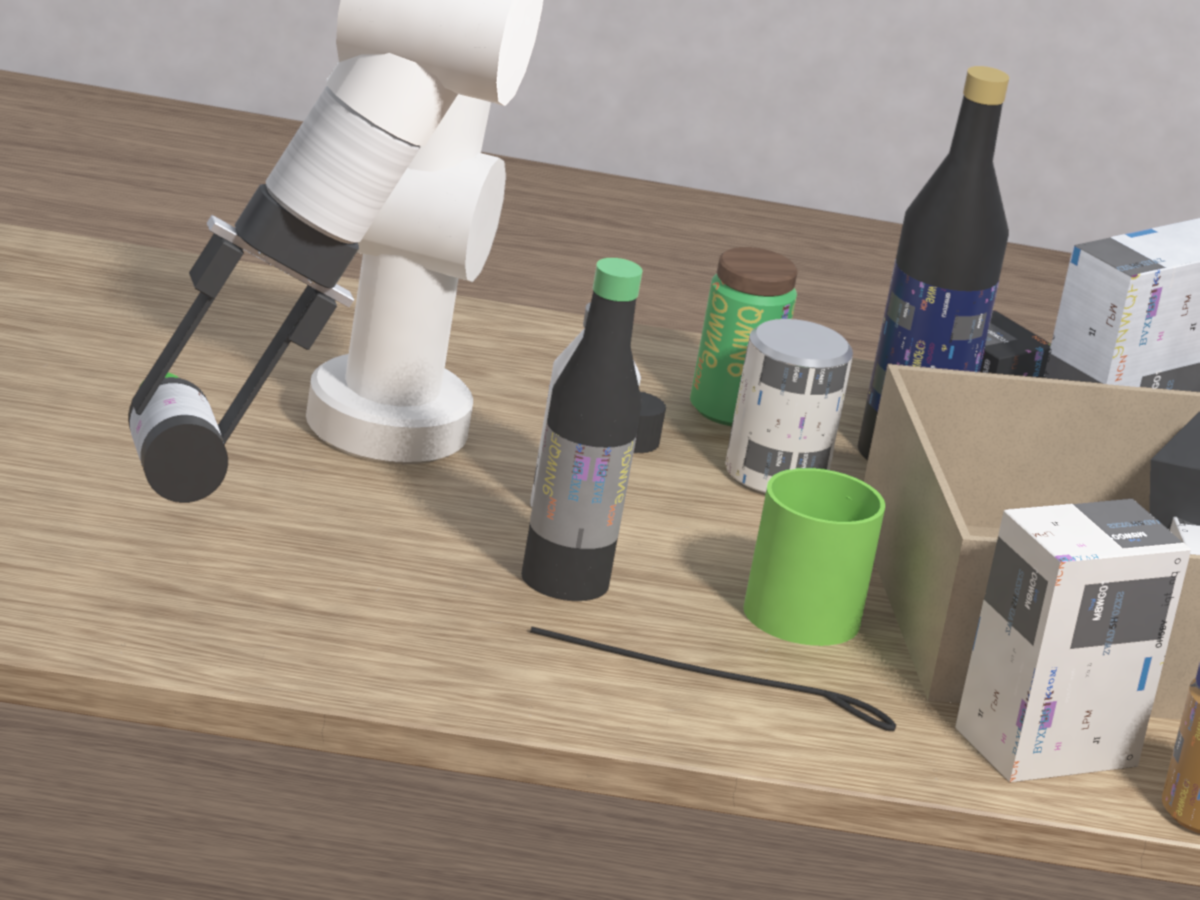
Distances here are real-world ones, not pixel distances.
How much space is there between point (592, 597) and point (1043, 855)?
362mm

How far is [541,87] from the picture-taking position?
5.088m

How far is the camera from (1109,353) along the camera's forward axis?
300.7cm

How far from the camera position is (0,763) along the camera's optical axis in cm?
368.2

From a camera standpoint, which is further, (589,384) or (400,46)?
(589,384)

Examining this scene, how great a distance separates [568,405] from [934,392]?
0.320m

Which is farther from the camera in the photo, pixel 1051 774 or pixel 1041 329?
pixel 1041 329

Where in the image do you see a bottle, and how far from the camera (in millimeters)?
(179, 442), 2409 millimeters

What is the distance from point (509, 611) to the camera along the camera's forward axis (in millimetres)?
2792

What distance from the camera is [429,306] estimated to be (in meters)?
2.935

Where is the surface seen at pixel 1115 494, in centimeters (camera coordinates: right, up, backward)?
(36.7, -3.2, -301.4)

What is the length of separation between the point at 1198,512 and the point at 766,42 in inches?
87.74

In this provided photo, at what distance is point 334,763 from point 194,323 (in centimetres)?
138.4

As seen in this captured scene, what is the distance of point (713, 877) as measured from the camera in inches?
145.59

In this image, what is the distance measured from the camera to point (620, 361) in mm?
2758

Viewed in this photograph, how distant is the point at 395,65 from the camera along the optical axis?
7.816 feet

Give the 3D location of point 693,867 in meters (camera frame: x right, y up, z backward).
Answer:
(0.082, -0.366, -3.708)

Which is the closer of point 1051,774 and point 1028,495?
point 1051,774
